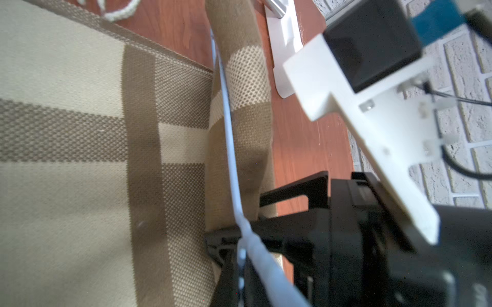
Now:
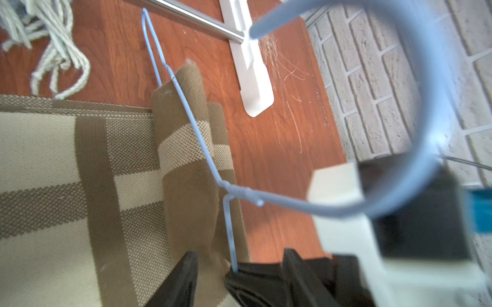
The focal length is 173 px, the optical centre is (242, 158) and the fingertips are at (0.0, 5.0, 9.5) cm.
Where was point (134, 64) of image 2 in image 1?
[181, 8]
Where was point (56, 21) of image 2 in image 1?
out of view
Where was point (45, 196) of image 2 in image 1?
[83, 124]
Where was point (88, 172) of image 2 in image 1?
[132, 109]
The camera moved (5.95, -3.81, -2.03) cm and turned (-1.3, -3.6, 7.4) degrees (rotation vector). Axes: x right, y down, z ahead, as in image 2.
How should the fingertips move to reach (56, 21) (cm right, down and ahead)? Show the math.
Match in image 1: out of view, so can't triangulate
Depth ≈ 15.0 cm
Right of the camera ≈ -16.1 cm
Down from the camera ≈ -11.2 cm
Offset = (right, down, depth) − fingertips = (-16.1, -11.2, 15.0) − (0.0, 5.0, 9.5) = (-16.1, -16.2, 5.5) cm
Between the fingers? no
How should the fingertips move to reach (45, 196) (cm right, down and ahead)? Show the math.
Match in image 1: (83, 124)
Lens distortion: small
Corrected for the turn = (83, 124) rotated by (1.3, 3.6, -7.4) degrees = (98, 141)
Shift in y = 141 − 196 = -55 px
Pixels from centre = 141 − 158 = -17 px
Depth = (focal length × move down − pixels from centre × move ahead) ÷ shift = (173 × (-3.81) − (-17) × (-2.03)) ÷ (-55) = (-659.13 − 34.51) ÷ (-55) = -693.64 ÷ (-55) = 12.6 cm
Right of the camera ≈ -14.4 cm
Down from the camera ≈ 2.6 cm
Offset = (right, down, depth) − fingertips = (-14.4, 2.6, 12.6) − (0.0, 5.0, 9.5) = (-14.4, -2.4, 3.1) cm
Between the fingers? no
